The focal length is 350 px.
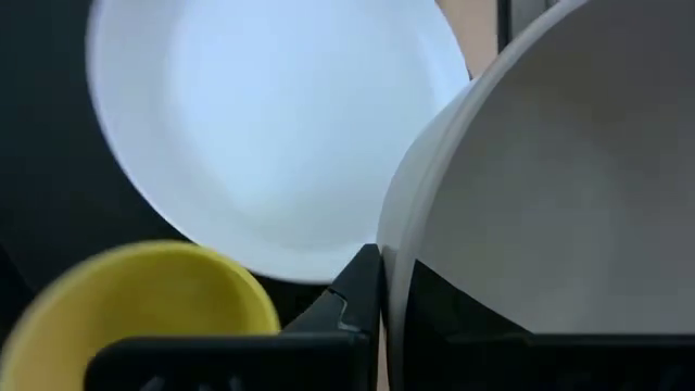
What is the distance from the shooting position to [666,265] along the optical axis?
0.452 feet

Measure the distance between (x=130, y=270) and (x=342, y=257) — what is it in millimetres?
129

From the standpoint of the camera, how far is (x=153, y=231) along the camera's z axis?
0.716 ft

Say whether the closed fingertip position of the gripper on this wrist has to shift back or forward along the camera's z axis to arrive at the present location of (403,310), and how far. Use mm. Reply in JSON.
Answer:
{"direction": "back", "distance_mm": 35}

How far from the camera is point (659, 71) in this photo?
11.4 centimetres

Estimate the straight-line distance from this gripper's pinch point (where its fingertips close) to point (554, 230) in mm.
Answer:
74

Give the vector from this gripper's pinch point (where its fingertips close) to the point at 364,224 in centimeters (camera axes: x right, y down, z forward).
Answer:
(0.0, 0.0, 16.2)

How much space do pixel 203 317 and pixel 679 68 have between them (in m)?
0.242

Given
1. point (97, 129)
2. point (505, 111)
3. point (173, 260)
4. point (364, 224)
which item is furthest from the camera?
point (364, 224)

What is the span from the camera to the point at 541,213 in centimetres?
13.2

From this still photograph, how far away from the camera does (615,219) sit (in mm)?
138

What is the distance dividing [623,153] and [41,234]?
28.5cm

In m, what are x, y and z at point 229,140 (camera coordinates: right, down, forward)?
(-0.083, -0.040, 0.241)

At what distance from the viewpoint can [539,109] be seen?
115 millimetres

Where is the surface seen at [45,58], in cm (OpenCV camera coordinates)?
(-18.2, -8.4, 20.8)

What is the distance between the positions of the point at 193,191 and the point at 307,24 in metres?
0.166

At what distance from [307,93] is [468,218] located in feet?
0.629

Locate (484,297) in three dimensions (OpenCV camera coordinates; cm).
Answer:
(4.9, 3.6, 12.9)

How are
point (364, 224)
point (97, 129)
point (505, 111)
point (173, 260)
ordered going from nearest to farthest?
point (505, 111) → point (173, 260) → point (97, 129) → point (364, 224)

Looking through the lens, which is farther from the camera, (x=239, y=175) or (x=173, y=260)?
(x=239, y=175)

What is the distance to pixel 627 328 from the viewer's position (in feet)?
0.454

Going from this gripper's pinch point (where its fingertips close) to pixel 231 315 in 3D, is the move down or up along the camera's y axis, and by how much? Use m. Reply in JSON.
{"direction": "down", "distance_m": 0.048}

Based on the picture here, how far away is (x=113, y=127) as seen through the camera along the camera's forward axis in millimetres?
194

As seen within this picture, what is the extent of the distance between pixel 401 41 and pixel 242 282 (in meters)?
0.253

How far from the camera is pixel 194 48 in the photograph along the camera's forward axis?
239 mm

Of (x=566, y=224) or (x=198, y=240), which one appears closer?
(x=566, y=224)
